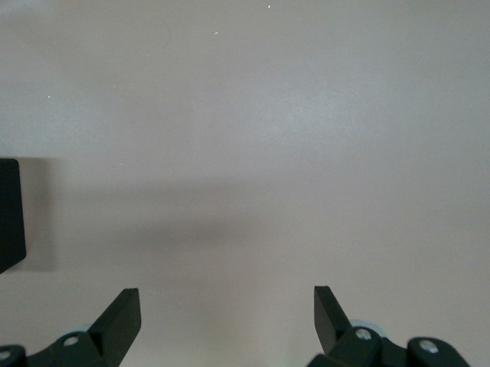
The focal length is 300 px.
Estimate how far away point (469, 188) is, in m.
0.603
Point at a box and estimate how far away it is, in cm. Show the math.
Location: (9, 214)
Endpoints: (13, 159), (13, 265)
Size in pixels = 265 - 159 = 106 px
True size ≈ 22.3 cm
Distance = focal length × true size / size in pixels = 300 × 22.3 / 106 = 63.1 cm
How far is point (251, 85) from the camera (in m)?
0.592
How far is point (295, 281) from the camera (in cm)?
64.6
